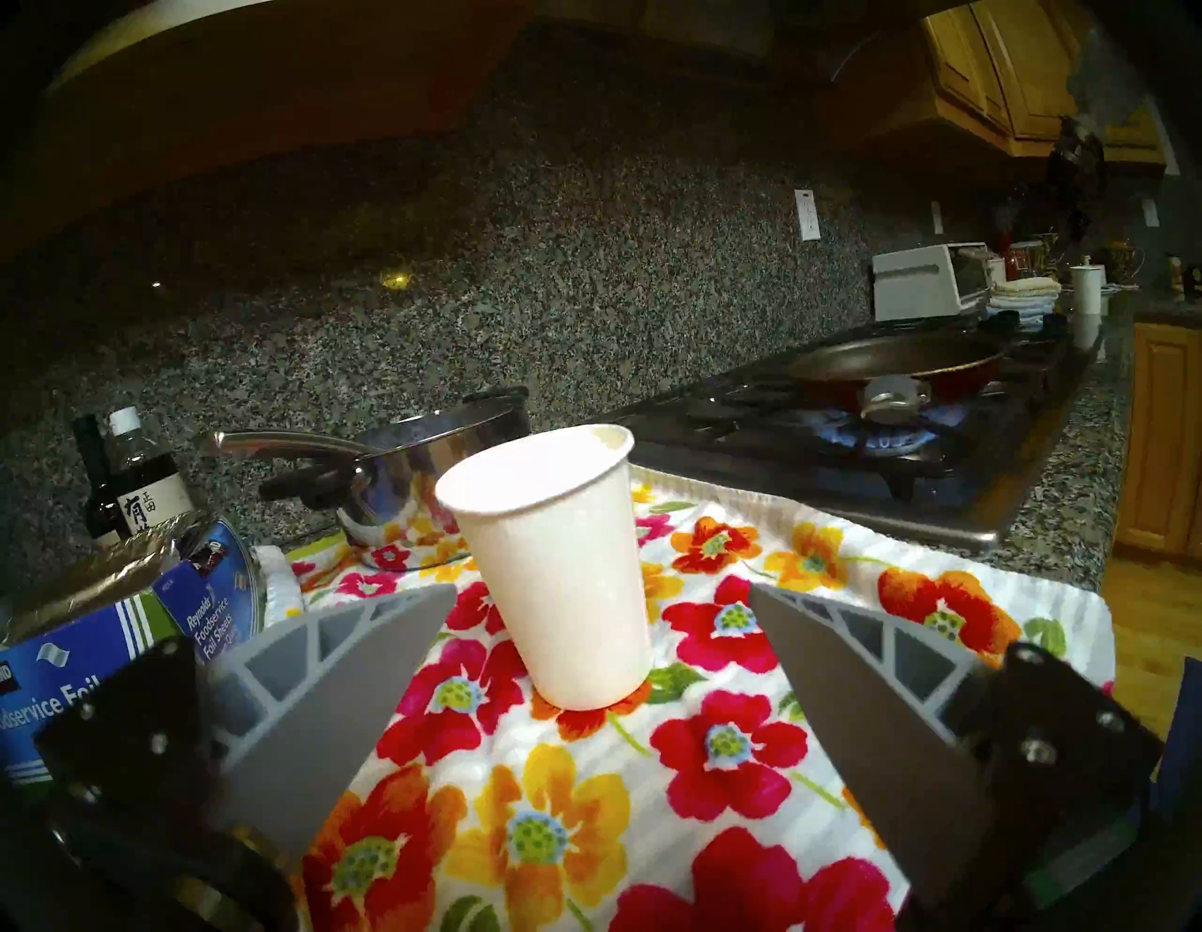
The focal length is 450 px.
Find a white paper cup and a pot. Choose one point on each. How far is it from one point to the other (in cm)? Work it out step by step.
White paper cup: pixel (540, 503), depth: about 14.8 cm
Pot: pixel (882, 380), depth: about 31.2 cm
Difference across the image: about 23.5 cm
Depth difference = 31.2 - 14.8 = 16.4 cm
Total distance = sqrt(difference across the image^2 + depth difference^2) = sqrt(23.5^2 + 16.4^2) = 28.7 cm
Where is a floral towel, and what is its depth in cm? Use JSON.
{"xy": [690, 803], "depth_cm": 13.9}
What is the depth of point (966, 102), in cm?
78.5
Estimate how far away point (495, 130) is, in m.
0.586
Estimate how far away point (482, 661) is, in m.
0.232
